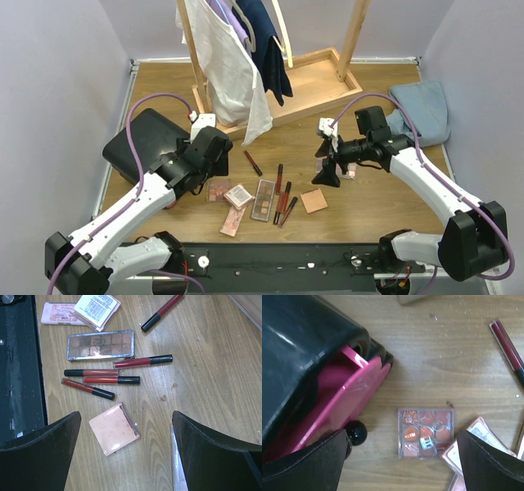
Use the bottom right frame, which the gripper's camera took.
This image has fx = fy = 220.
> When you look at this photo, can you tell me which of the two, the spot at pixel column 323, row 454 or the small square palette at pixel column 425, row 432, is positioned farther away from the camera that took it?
small square palette at pixel column 425, row 432
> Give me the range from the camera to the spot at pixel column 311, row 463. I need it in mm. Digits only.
100
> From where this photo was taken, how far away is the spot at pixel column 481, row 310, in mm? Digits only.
271
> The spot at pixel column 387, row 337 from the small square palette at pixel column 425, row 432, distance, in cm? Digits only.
13.1
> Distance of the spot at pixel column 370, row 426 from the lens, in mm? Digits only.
293
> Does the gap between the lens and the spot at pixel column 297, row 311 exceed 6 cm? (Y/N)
Y
